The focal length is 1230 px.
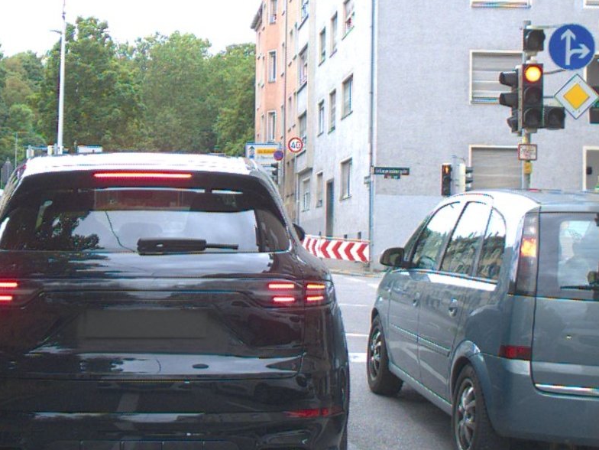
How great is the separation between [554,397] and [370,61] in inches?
1221

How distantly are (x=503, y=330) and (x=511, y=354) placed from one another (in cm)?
15

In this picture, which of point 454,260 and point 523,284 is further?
point 454,260

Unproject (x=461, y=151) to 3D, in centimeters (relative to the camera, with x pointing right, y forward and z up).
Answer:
(477, 3731, 208)

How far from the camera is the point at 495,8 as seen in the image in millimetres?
37708

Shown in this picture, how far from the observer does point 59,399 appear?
5062 mm

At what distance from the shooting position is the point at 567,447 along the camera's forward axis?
24.4ft

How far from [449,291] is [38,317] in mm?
3655

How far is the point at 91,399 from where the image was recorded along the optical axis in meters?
5.14

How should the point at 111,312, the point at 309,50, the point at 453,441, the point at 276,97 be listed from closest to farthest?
the point at 111,312
the point at 453,441
the point at 309,50
the point at 276,97

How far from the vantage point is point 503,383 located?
6866 millimetres

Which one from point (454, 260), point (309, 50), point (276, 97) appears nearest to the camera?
point (454, 260)

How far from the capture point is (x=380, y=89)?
122ft

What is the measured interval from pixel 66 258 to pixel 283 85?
180ft

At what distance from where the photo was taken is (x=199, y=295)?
5.15 metres

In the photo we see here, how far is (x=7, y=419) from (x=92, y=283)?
25.5 inches

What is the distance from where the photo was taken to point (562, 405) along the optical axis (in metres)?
6.72

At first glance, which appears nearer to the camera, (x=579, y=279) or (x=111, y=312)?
(x=111, y=312)

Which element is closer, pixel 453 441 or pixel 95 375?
pixel 95 375

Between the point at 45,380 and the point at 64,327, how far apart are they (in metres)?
0.24

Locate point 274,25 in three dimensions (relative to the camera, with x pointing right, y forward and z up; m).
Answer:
(-1.28, 63.91, 9.82)

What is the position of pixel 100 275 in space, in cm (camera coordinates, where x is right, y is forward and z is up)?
(-81, 497, -19)

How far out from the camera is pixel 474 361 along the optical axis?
743 cm
